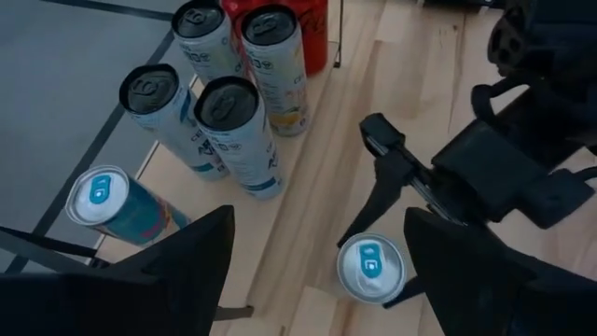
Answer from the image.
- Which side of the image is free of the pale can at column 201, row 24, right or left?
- right
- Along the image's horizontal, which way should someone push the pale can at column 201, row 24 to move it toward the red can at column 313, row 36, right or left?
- right
